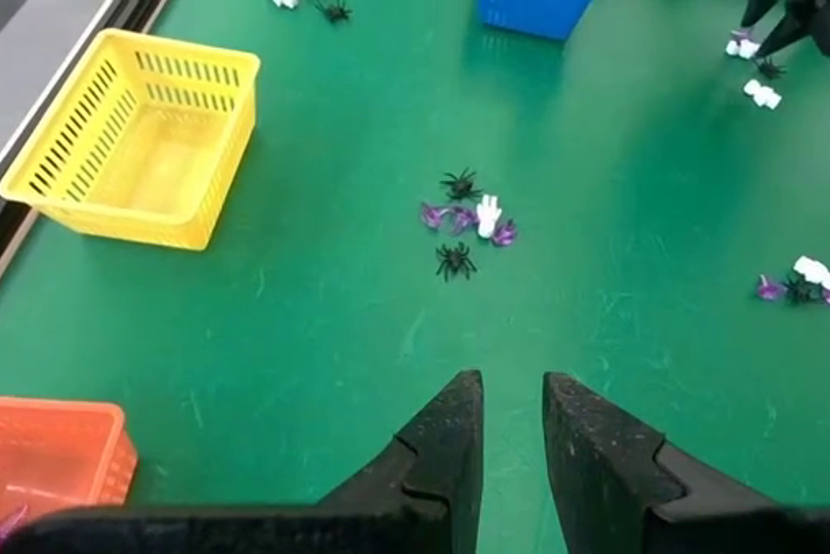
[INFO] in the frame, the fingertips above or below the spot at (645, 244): below
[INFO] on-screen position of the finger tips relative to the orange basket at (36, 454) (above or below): above
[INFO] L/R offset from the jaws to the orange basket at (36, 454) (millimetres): 253 to the left
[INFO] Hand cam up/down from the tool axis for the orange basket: down
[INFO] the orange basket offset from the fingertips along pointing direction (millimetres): 152
